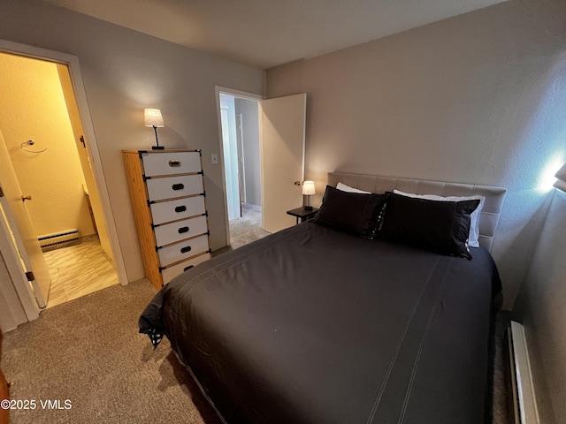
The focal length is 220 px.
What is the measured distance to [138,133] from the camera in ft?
7.19

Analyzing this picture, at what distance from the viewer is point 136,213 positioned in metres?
2.25

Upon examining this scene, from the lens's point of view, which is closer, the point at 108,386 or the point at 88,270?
the point at 108,386

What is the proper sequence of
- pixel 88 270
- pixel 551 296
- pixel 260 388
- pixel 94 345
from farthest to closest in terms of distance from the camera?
pixel 88 270
pixel 94 345
pixel 551 296
pixel 260 388

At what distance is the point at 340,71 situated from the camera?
7.93 feet

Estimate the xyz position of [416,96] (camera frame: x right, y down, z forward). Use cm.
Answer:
(122, -106, 203)

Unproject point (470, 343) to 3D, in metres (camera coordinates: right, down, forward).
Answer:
(0.77, 0.54, 0.91)

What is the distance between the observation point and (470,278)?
1350mm

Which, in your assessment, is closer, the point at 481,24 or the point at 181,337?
the point at 181,337

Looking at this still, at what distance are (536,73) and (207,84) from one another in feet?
9.50

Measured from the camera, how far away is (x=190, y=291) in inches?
48.8

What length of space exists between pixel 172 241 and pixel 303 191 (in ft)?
5.21

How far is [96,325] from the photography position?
1769 mm

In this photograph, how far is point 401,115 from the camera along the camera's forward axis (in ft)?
6.98

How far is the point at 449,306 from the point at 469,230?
33.0 inches

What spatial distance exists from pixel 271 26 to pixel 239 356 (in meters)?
2.42

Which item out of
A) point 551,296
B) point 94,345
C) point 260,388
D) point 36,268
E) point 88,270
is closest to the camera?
point 260,388

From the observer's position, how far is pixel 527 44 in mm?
1548

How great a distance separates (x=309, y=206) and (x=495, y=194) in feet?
6.05

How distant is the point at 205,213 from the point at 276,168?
1.27 m

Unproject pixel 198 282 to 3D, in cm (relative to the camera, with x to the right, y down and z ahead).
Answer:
(-50, 41, 130)

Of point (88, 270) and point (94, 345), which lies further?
point (88, 270)

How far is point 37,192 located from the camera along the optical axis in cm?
297
